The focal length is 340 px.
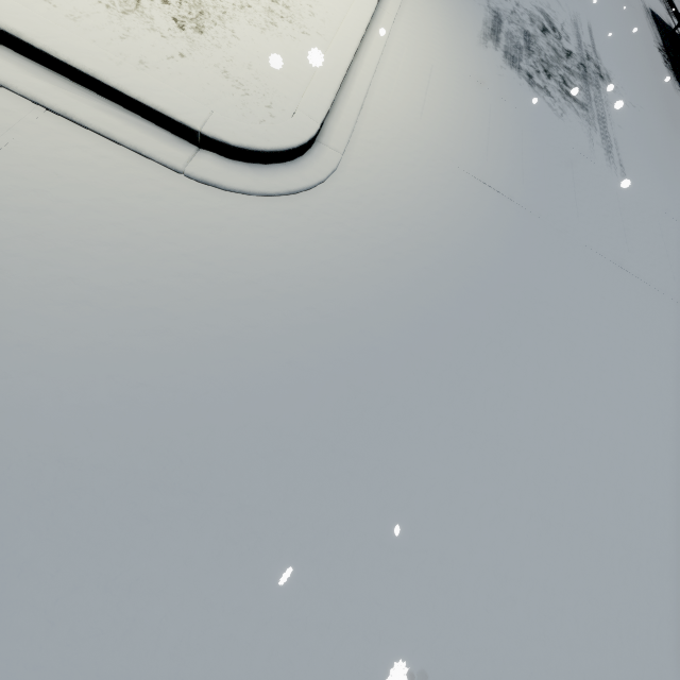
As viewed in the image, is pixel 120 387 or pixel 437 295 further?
pixel 437 295

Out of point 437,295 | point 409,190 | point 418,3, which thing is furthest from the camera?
point 418,3

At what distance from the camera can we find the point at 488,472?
12.1 feet

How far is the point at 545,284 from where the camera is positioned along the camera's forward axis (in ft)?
17.5

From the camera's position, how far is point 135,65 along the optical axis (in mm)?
3469

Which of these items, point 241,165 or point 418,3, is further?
point 418,3

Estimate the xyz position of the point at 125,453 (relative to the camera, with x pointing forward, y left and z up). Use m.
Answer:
(2.51, 1.58, -0.84)

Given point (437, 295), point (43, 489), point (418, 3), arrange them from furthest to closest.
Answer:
point (418, 3)
point (437, 295)
point (43, 489)

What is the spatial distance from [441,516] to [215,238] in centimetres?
354

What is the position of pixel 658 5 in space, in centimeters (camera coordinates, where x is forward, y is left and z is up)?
(1930, -1806, 1897)

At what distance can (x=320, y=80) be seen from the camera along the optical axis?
4.51 m

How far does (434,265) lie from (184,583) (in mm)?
4166

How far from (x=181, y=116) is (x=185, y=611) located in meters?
4.31

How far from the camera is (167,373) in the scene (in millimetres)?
2809

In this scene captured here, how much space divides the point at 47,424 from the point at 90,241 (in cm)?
156

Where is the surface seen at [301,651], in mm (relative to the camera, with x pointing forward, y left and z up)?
(2500, 285, -2293)

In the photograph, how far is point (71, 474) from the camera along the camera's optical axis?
235cm

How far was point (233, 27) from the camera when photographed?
14.0 feet

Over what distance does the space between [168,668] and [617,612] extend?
14.7 feet

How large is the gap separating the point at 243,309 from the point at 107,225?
1.39 m

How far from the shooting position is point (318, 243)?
3.91 m

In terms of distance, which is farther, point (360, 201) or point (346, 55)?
point (346, 55)

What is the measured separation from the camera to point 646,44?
14.5m
